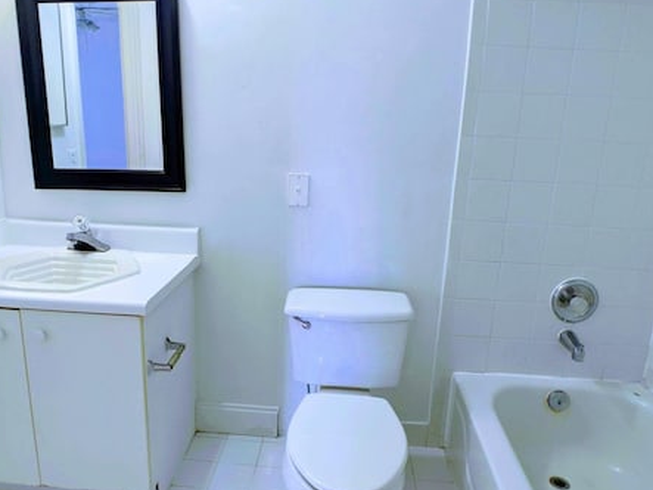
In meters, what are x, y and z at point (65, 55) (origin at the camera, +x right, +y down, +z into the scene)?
(-0.92, -0.67, 1.79)

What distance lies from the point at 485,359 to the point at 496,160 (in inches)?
28.8

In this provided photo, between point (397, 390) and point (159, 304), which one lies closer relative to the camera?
point (159, 304)

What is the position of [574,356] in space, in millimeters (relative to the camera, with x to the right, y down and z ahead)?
(845, 382, 1868)

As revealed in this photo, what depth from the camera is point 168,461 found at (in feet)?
5.87

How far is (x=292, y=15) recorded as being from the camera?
5.75ft

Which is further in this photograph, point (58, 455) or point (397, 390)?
point (397, 390)

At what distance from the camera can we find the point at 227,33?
177 centimetres

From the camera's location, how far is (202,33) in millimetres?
1773

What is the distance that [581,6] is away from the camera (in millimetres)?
1702

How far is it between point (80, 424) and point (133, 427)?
0.56 ft

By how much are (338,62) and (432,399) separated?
51.1 inches

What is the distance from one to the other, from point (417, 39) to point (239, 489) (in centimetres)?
166

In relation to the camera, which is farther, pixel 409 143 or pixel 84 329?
pixel 409 143

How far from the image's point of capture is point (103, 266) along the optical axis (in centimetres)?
183

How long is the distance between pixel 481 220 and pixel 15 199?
1737 mm

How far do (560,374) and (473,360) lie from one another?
12.7 inches

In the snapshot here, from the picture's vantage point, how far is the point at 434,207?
1.89 metres

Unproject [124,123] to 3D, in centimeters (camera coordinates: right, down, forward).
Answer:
(-73, -44, 184)

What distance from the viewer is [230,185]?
1.90 meters

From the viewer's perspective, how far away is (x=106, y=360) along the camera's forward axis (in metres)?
1.51
